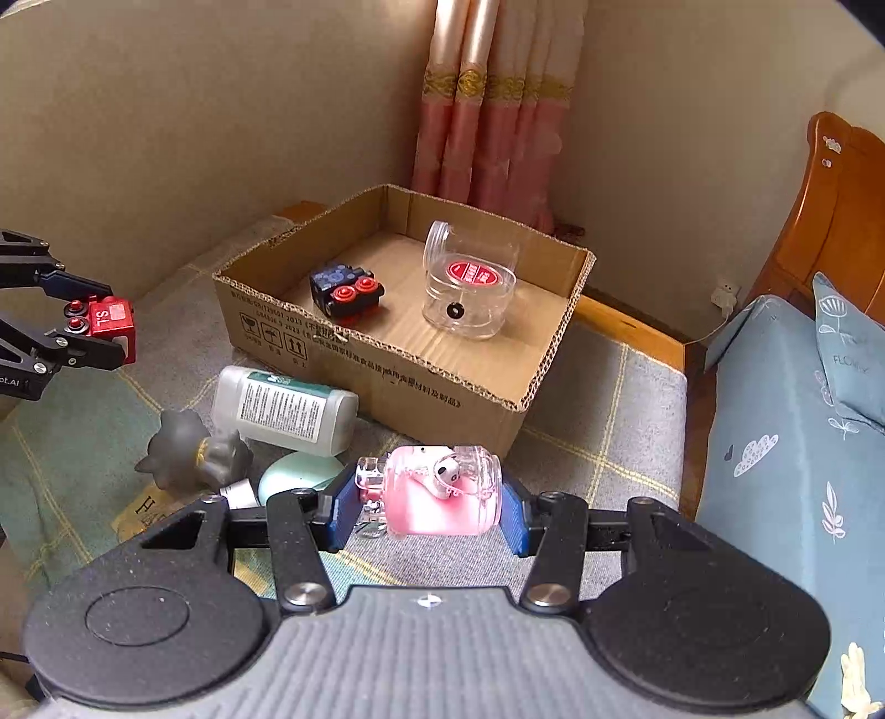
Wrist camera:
Operator: If the pink keychain tows the white bottle at <271, 408> behind it, which way is the pair heading in the image, left or right?
[A] right
[B] left
Robot: [A]
Operator: Dragging a cursor across the photo from the right edge to the left edge, which would it pass first, the pink keychain or the white bottle at <271, 408>?
[A] the white bottle
[B] the pink keychain
Robot: [B]
Operator: In a depth visualization where nearer surfaces are drawn brighter, which would appear brighter, the pink keychain or the white bottle at <271, 408>?
[A] the white bottle
[B] the pink keychain
Robot: [B]
